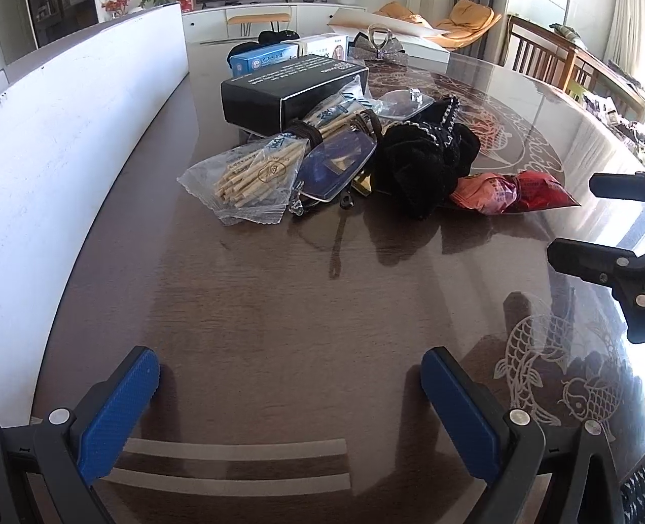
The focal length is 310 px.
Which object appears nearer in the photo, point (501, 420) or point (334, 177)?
point (501, 420)

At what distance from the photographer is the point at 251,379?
0.11 meters

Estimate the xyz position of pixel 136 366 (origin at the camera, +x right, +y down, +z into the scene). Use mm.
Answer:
(-60, 35, 86)

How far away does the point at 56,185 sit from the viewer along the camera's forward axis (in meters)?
0.11

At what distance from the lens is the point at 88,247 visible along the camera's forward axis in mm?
140

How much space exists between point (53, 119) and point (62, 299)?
9.4 cm

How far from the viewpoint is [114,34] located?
0.450ft

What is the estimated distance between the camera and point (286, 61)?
212 millimetres

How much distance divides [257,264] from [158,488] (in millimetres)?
107

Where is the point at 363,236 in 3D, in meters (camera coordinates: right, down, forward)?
(0.021, -0.013, 0.160)

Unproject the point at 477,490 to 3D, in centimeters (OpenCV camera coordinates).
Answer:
(6.3, 8.7, 8.6)

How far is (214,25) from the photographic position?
199.9 cm

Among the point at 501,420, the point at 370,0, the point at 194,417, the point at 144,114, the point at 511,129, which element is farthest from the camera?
the point at 370,0

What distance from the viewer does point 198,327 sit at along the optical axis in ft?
0.40

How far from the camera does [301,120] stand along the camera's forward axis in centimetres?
17.3

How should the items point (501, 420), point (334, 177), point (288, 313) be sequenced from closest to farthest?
1. point (501, 420)
2. point (288, 313)
3. point (334, 177)

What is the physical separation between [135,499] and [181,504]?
0.061ft

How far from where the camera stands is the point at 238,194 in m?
0.15

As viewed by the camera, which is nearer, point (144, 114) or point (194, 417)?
point (194, 417)

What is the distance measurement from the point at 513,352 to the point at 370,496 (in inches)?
3.58

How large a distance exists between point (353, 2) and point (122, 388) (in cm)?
309.9

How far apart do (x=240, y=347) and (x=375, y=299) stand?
0.06m

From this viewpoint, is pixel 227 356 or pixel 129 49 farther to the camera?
pixel 129 49
